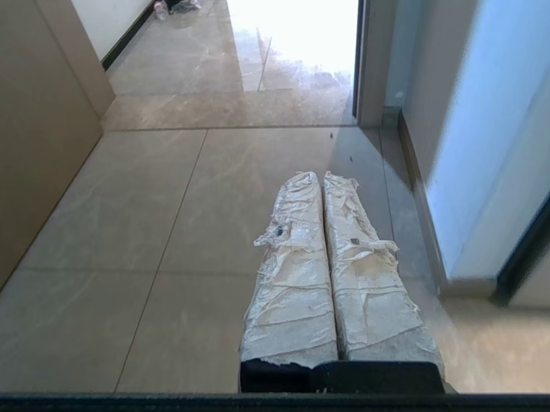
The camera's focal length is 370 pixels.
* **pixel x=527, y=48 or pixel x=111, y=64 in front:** pixel x=527, y=48
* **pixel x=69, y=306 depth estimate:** 91cm
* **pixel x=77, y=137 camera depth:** 124cm
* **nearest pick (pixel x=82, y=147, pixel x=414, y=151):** pixel x=414, y=151
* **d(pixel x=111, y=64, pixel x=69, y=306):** 130cm
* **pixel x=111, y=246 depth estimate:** 102cm
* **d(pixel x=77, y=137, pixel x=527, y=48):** 125cm
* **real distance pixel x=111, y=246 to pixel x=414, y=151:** 90cm
